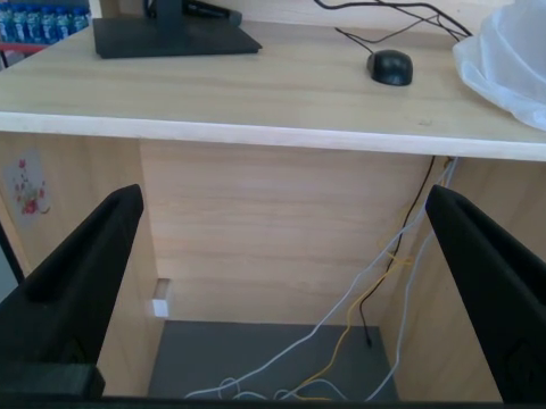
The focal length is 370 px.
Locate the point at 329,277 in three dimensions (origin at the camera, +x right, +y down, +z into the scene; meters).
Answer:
(0.176, 0.232, 1.169)

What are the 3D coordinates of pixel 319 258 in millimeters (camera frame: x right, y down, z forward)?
(137, 164, 1118)

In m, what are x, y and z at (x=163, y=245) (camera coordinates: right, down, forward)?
(-0.319, 0.122, 1.064)

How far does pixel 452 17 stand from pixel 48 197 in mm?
814

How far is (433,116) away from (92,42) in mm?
470

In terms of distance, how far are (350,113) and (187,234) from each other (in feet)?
2.48

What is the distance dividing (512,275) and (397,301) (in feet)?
3.83

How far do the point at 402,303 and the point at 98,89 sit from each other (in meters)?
1.04

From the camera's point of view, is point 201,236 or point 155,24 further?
point 201,236

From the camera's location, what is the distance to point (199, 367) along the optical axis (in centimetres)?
115.9

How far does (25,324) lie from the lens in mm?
71

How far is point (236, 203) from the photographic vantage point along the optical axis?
0.98 metres

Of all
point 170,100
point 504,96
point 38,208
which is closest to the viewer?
point 170,100

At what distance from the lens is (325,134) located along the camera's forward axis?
13.28 inches

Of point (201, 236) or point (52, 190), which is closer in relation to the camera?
point (52, 190)

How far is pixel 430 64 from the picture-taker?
581mm

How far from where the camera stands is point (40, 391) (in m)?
0.06

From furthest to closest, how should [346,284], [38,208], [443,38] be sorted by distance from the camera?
[346,284] > [443,38] > [38,208]

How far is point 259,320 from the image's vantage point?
1.29 m

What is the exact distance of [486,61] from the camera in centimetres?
45.6

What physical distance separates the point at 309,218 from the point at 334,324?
0.48 meters

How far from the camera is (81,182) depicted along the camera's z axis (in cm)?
58.1
